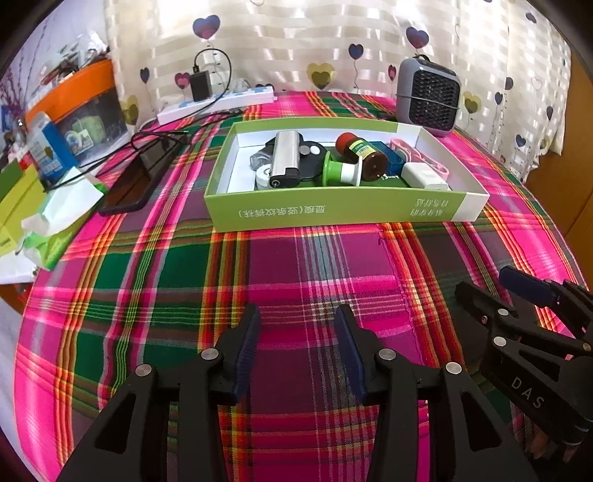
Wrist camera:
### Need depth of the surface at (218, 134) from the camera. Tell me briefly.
Approximately 28.4 cm.

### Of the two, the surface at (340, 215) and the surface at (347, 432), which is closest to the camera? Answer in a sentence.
The surface at (347, 432) sits closer.

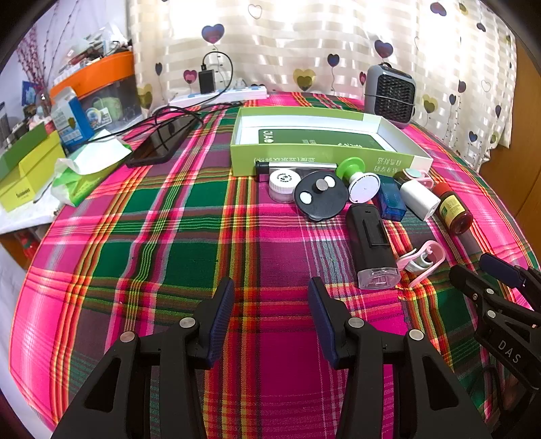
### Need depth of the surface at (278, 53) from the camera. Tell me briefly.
Approximately 42.7 cm.

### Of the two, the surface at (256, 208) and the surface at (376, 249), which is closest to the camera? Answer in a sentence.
The surface at (376, 249) sits closer.

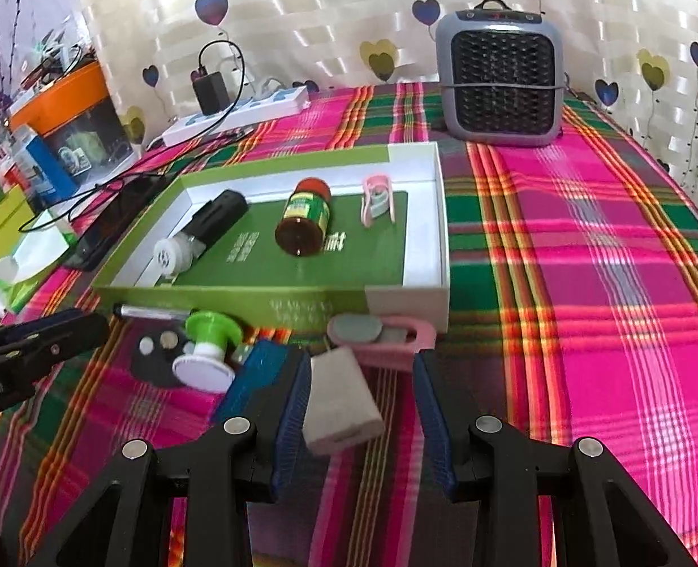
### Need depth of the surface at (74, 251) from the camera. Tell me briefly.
Approximately 30.8 cm.

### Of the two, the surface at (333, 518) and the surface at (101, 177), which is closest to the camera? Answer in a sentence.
The surface at (333, 518) sits closer.

